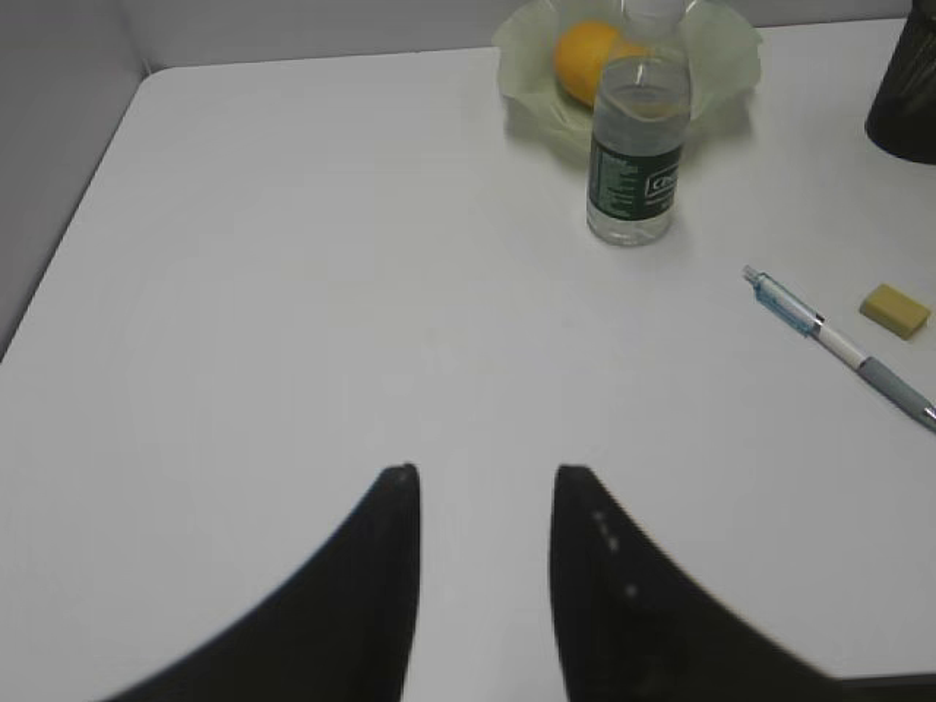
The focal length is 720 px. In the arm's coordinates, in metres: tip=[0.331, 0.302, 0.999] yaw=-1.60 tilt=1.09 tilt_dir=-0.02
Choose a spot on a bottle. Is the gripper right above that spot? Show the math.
Bottle: pixel (639, 145)
Where the gripper would land: below the image
Gap right in the image: about 0.098 m
Gap up in the image: about 0.317 m
Image right, in the arm's axes = (cos(yaw), sin(yaw)) = (cos(-1.60), sin(-1.60)) = (-0.029, -1.000)
Image up, in the arm's axes = (-sin(yaw), cos(yaw)) = (1.000, -0.029)
Move = gap right * image right + gap up * image up = 0.098 * (-0.029, -1.000) + 0.317 * (1.000, -0.029) = (0.314, -0.107) m
New position = tip + move = (0.331, 0.302) + (0.314, -0.107) = (0.645, 0.195) m
Distance to move = sqrt(0.314^2 + (-0.107)^2) = 0.332 m
Lined up (within 0.02 m)? 0.332 >= 0.02, so no
